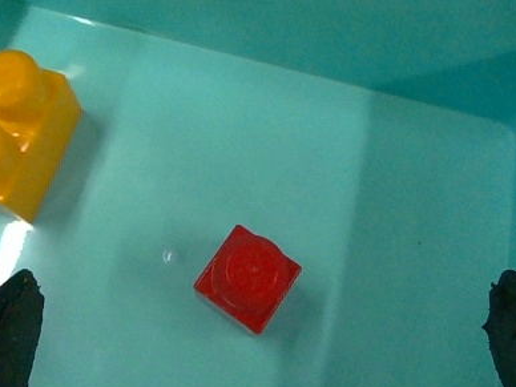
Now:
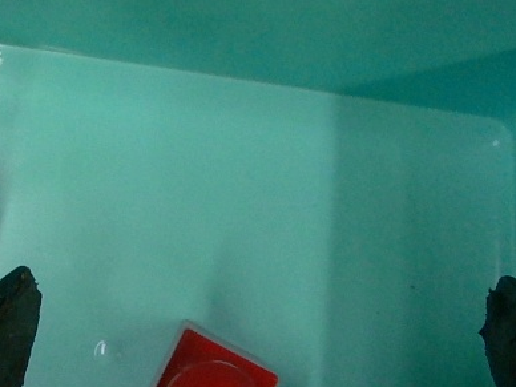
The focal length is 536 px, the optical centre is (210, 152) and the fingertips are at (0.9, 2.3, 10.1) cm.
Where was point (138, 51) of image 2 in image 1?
[220, 42]
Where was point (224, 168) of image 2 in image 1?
[276, 134]
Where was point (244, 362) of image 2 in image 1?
[277, 248]
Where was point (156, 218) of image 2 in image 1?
[220, 164]
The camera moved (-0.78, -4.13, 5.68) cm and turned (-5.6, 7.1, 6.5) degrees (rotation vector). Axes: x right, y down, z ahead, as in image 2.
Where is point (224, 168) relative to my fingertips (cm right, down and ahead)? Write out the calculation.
Same point in image 1: (276, 134)
Lens distortion: small
With the camera's turn undone = (276, 134) rotated by (5.6, -7.1, -6.5) degrees = (204, 78)
Shift in y = 78 - 168 = -90 px
Pixels from centre = 78 - 152 = -74 px
Depth = (focal length * move down - pixels from centre * move ahead) / shift = (536 * (-4.13) - (-74) * 5.68) / (-90) = (-2213.68 - (-420.32)) / (-90) = -1793.36 / (-90) = 19.9 cm
Right of the camera = (x - centre x) * depth / focal length = (224 - 210) * 19.9 / 536 = 0.5 cm
Down from the camera = (y - centre y) * depth / focal length = (168 - 152) * 19.9 / 536 = 0.6 cm
Offset = (right, down, depth) - fingertips = (0.5, 0.6, 19.9) - (0.9, 2.3, 10.1) = (-0.4, -1.7, 9.8) cm
Would the fingertips close on that exact spot? no
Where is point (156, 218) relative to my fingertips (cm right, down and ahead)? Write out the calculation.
Same point in image 1: (220, 164)
Lens distortion: small
With the camera's turn undone = (220, 164) rotated by (5.6, -7.1, -6.5) degrees = (152, 114)
Shift in y = 114 - 218 = -104 px
Pixels from centre = 114 - 152 = -38 px
Depth = (focal length * move down - pixels from centre * move ahead) / shift = (536 * (-4.13) - (-38) * 5.68) / (-104) = (-2213.68 - (-215.84)) / (-104) = -1997.84 / (-104) = 19.2 cm
Right of the camera = (x - centre x) * depth / focal length = (156 - 210) * 19.2 / 536 = -1.9 cm
Down from the camera = (y - centre y) * depth / focal length = (218 - 152) * 19.2 / 536 = 2.4 cm
Offset = (right, down, depth) - fingertips = (-1.9, 2.4, 19.2) - (0.9, 2.3, 10.1) = (-2.8, 0.1, 9.1) cm
Would the fingertips close on that exact spot? no
